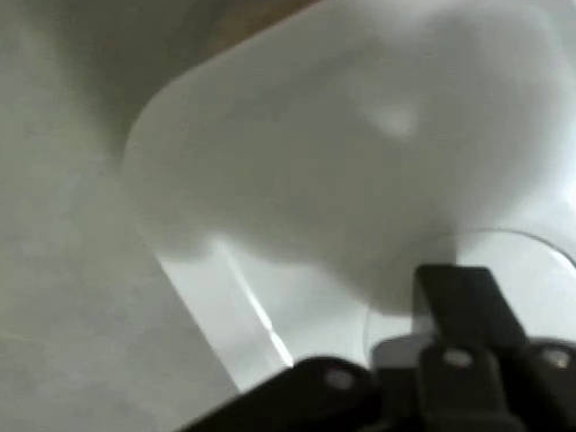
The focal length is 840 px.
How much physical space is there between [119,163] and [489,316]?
0.770ft

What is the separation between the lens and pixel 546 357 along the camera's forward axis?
0.412 ft

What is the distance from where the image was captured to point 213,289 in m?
0.186

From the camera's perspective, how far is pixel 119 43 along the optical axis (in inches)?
13.00

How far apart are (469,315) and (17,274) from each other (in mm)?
273

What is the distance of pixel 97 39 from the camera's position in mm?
330

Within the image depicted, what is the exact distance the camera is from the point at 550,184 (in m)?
0.172

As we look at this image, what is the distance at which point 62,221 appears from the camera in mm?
361

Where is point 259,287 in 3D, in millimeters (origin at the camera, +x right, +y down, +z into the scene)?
(-6, 16, 185)

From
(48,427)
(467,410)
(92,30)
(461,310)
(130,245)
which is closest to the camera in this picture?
(467,410)

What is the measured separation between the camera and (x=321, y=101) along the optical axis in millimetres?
169

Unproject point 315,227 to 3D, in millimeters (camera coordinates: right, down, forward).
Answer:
(6, 2, 179)

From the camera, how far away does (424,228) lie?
17.8 cm

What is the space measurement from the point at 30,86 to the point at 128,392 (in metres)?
0.147

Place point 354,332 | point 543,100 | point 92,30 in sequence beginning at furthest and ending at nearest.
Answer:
1. point 92,30
2. point 354,332
3. point 543,100

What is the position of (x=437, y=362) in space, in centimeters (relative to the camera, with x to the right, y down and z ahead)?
(2.2, 2.2, 12.6)

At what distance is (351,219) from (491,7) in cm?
5.1

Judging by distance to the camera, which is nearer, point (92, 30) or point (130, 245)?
point (92, 30)

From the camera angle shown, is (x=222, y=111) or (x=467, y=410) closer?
(x=467, y=410)

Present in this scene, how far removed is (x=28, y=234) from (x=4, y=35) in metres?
0.085

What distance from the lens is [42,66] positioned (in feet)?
1.097

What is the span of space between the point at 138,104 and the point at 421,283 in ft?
0.679
